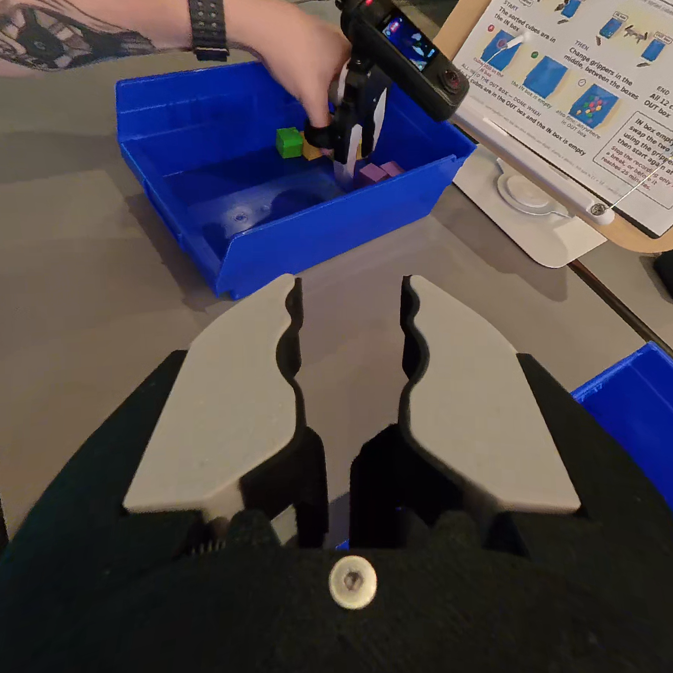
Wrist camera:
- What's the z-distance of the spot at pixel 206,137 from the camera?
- around 0.435 m
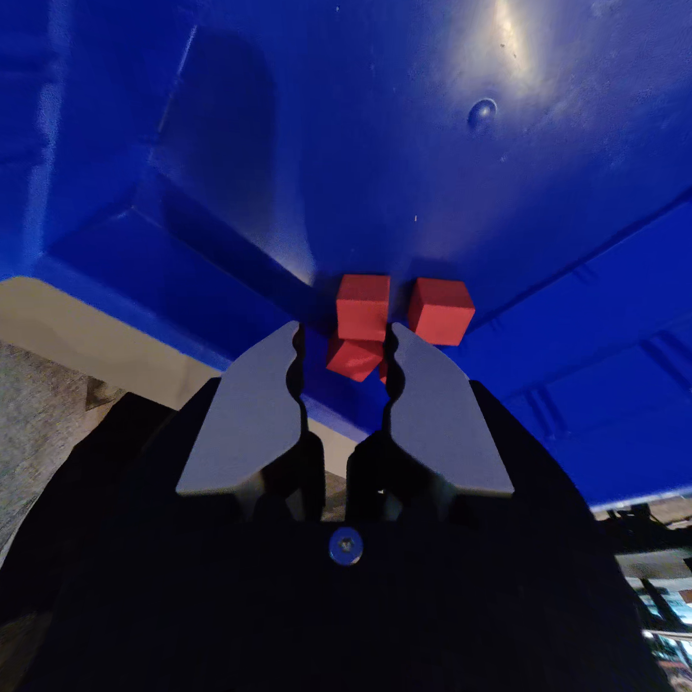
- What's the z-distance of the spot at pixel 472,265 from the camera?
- around 0.153 m
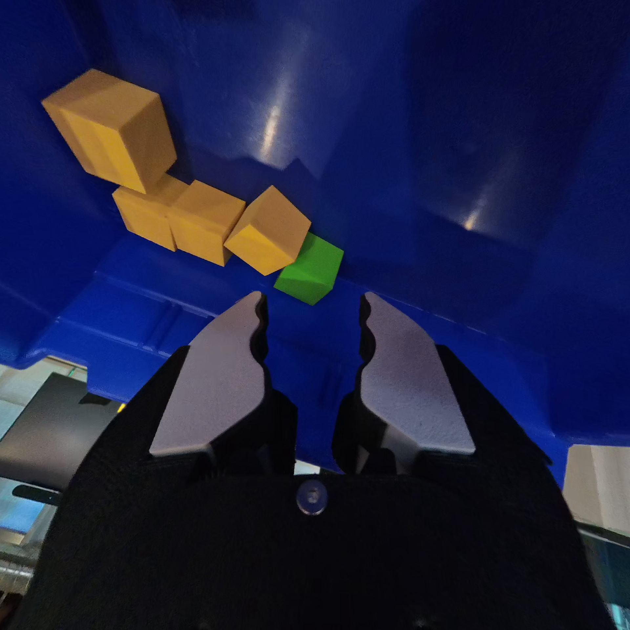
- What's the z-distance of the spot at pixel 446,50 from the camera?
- around 0.067 m
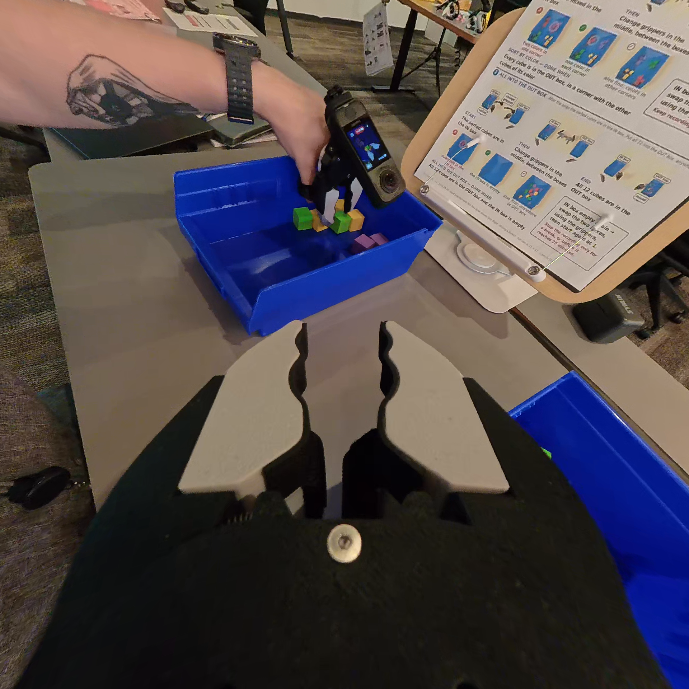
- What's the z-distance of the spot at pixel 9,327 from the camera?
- around 1.022 m
